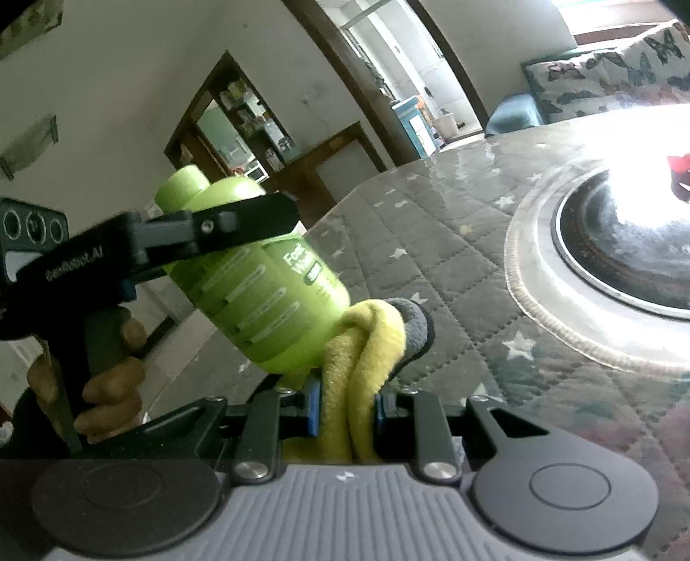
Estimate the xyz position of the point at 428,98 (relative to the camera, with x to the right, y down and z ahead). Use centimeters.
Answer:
(109.0, -261.3, 352.1)

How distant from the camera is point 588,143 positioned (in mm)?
286

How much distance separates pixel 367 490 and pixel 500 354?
5.75 inches

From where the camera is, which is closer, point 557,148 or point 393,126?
point 557,148

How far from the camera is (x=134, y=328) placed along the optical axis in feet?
0.487

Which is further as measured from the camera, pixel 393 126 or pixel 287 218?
pixel 393 126

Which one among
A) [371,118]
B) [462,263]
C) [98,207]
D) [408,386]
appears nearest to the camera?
[408,386]

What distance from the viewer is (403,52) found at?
3279 mm

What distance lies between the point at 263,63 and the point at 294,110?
0.528 metres

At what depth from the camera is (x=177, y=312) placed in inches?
153.42

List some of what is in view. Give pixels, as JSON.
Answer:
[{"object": "round dark glass insert", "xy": [625, 242]}]

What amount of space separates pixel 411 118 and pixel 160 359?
3.795m

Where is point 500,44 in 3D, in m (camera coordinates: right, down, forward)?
(0.880, -1.432, 1.220)

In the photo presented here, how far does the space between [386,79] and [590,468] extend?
14.455 ft

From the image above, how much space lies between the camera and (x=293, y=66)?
2.028 m

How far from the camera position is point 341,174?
2.572 m

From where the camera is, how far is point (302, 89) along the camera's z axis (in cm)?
216.3

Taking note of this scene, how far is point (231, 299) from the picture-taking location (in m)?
0.138
